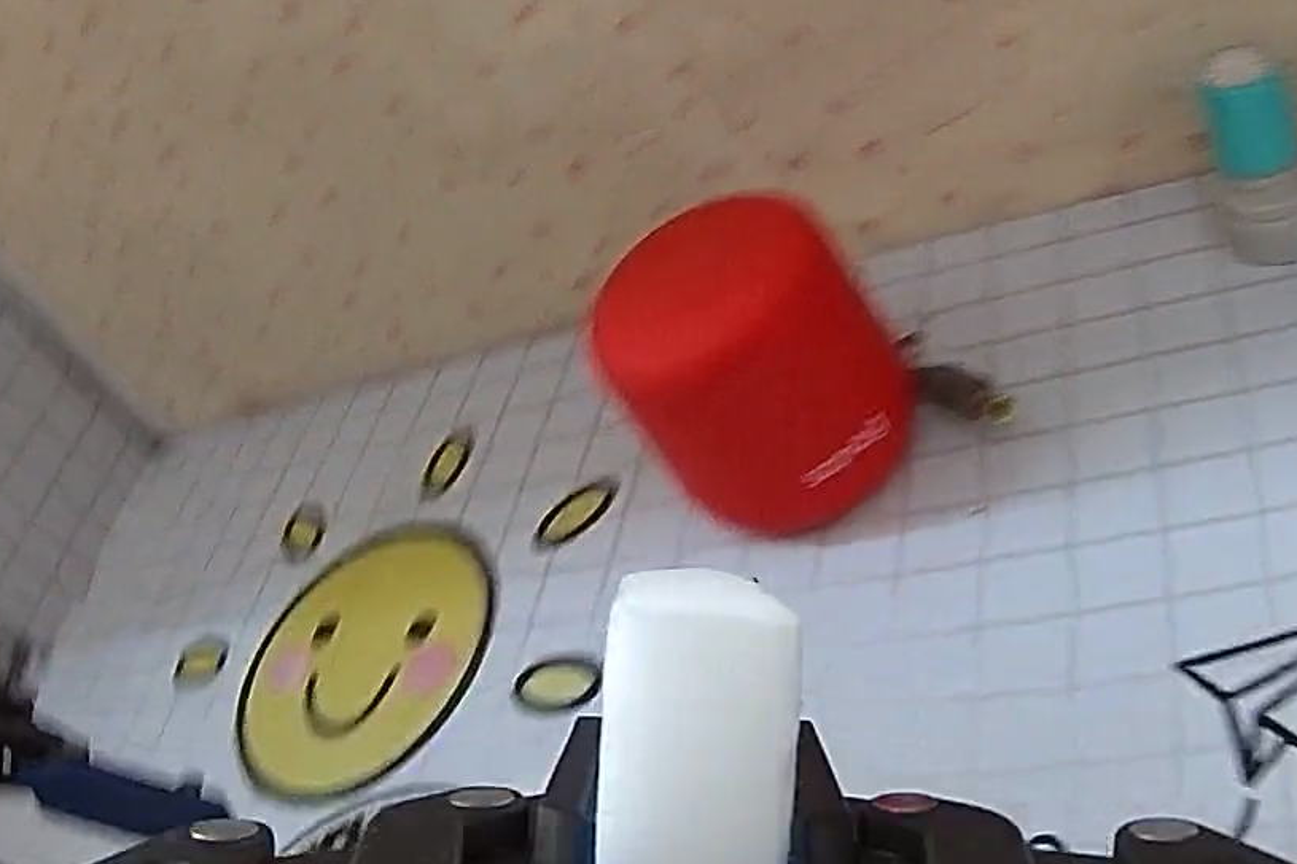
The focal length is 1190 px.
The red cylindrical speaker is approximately 0.071 meters in width.
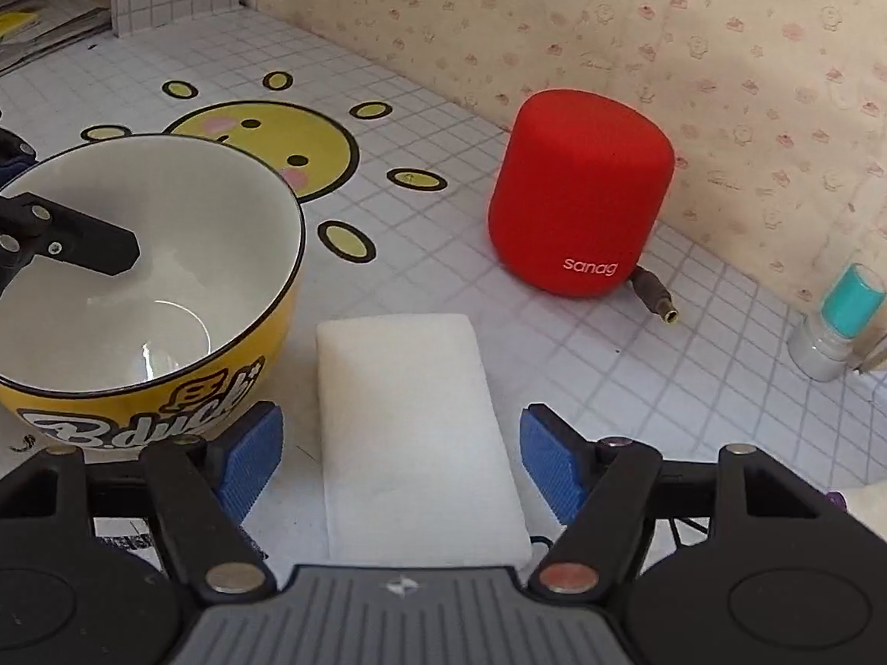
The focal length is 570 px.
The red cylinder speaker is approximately 0.074 meters in width.
